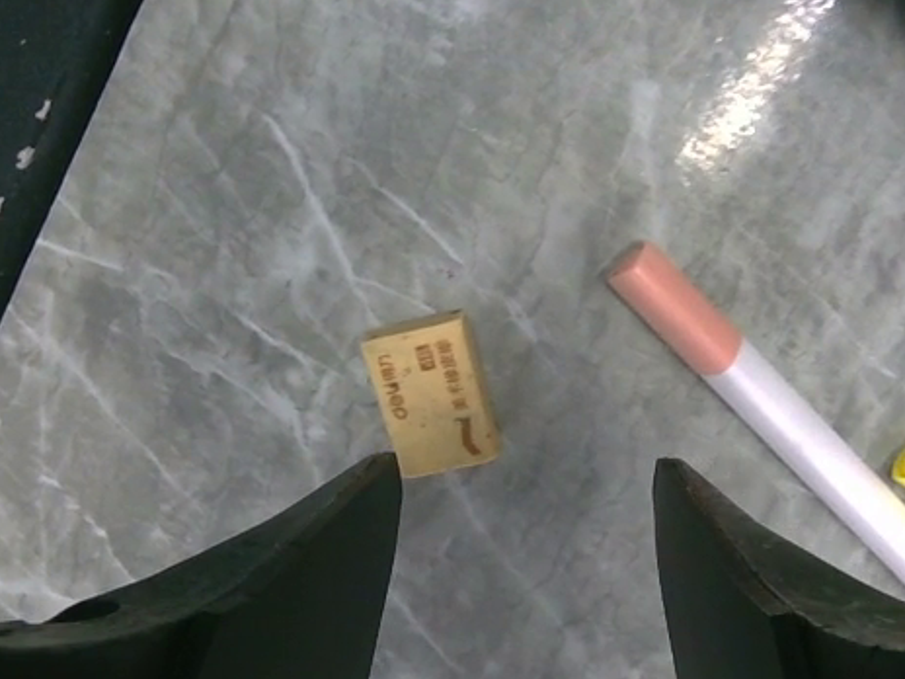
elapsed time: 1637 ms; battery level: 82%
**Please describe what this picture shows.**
Two dark gripper fingers are positioned above a grey marbled surface on which a small tan block with printed markings and a white and pink stick-like object are lying.

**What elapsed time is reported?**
1637 ms

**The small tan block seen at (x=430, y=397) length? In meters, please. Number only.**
0.034

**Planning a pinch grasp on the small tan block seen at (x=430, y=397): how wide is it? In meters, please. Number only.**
0.023

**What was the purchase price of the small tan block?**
The price of the block cannot be determined from the photo.

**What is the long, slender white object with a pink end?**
A marker

